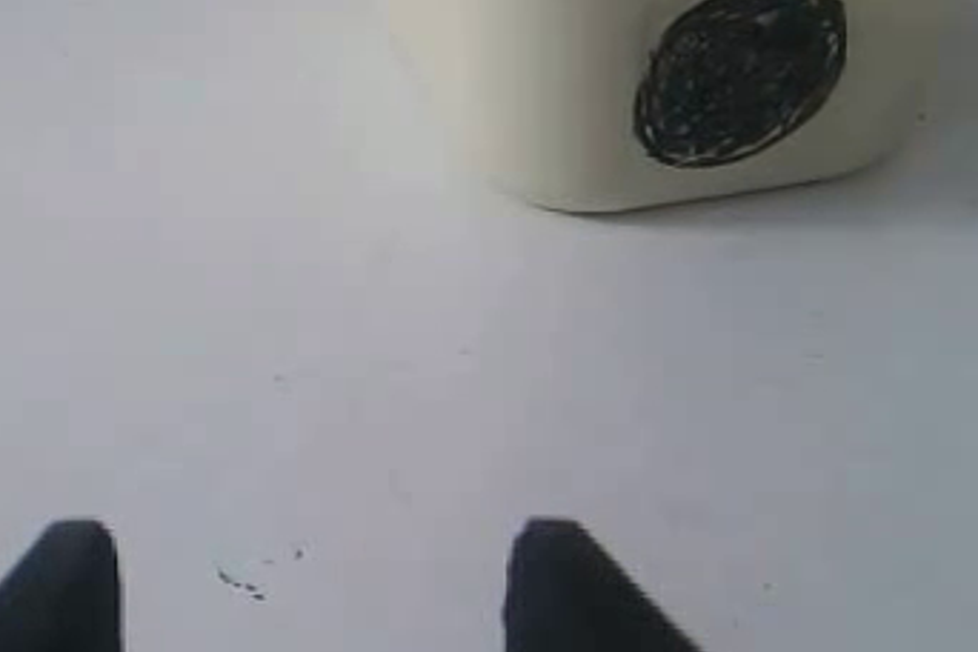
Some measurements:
Operator: I need the approach-axis distance from the fingertips to the circle bin @ <524, 52>. Reply in plain English.
Robot: About 31.5 centimetres, forward only.
Operator: How far left or right should I steer the arm to line up with the circle bin @ <524, 52>? Reply in plain English.
Robot: Should be 6.8 centimetres right.
